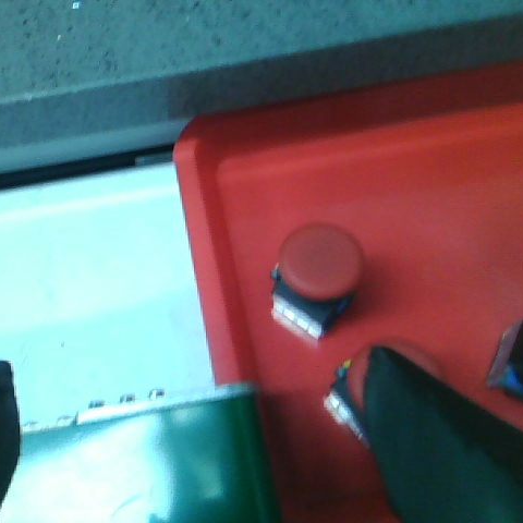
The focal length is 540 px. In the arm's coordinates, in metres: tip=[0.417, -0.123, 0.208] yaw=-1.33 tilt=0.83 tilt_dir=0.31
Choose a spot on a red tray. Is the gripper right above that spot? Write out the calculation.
Red tray: pixel (422, 166)
Spot straight below the gripper: (224, 454)
Gap right in the image ≈ 0.130 m
Gap up in the image ≈ 0.171 m
Image right, in the arm's axes = (cos(yaw), sin(yaw)) = (cos(-1.33), sin(-1.33)) = (0.238, -0.971)
Image up, in the arm's axes = (-sin(yaw), cos(yaw)) = (0.971, 0.238)
Move = gap right × image right + gap up × image up = 0.130 × (0.238, -0.971) + 0.171 × (0.971, 0.238) = (0.197, -0.086) m
Target = tip + move = (0.417, -0.123) + (0.197, -0.086) = (0.614, -0.209) m
Distance to move = √(0.197² + (-0.086)²) = 0.215 m
Lined up (within 0.02 m)? 0.215 ≥ 0.02, so no
